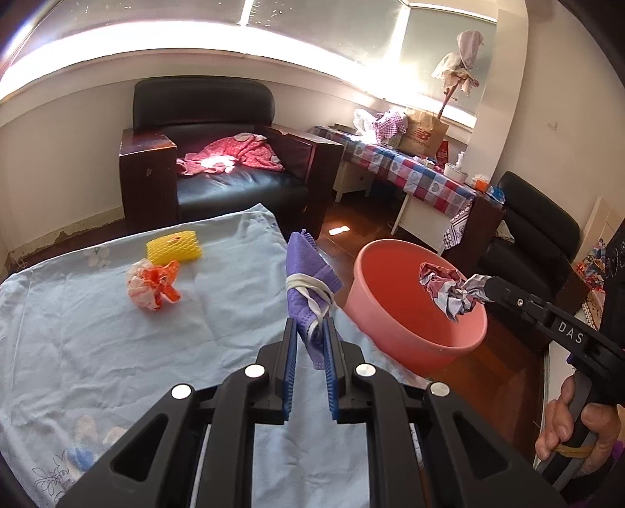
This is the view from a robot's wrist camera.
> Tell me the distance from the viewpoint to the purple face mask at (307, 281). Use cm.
14.1 centimeters
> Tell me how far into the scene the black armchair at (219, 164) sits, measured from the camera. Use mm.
918 millimeters
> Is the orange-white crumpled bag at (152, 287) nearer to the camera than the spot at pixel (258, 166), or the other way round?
The orange-white crumpled bag at (152, 287)
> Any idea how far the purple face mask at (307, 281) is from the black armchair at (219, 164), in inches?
38.4 inches
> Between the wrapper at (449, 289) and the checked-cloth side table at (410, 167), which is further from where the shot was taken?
The checked-cloth side table
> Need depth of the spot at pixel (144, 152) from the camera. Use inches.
19.4 inches
